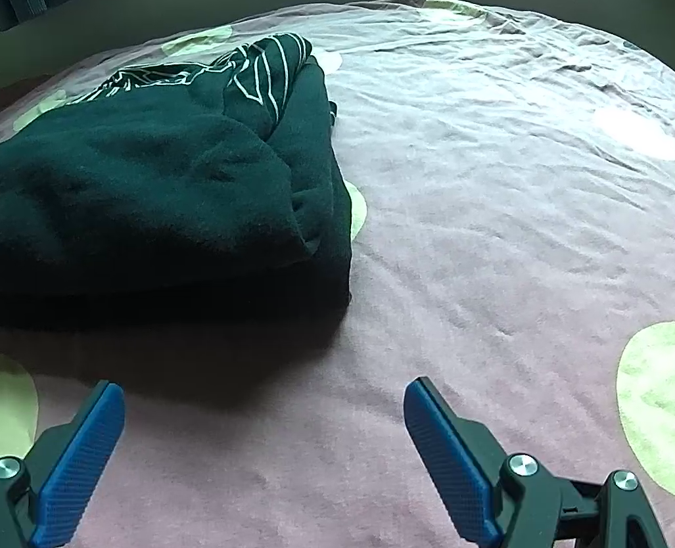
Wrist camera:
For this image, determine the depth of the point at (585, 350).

~15.4 centimetres.

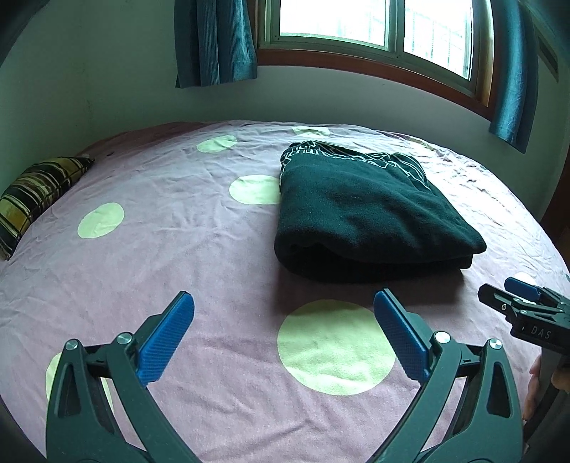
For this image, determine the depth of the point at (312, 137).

~54.7 centimetres.

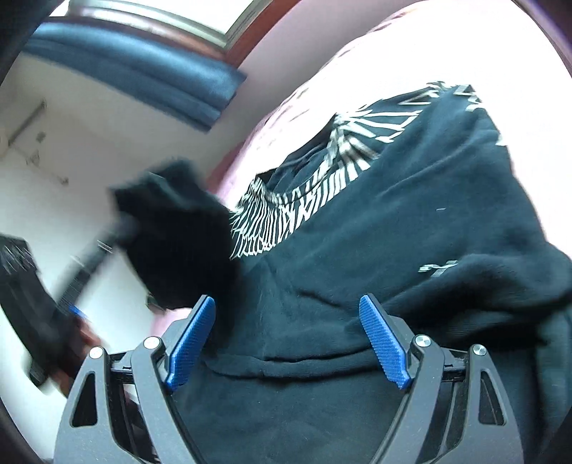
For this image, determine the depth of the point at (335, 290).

~17.0 centimetres.

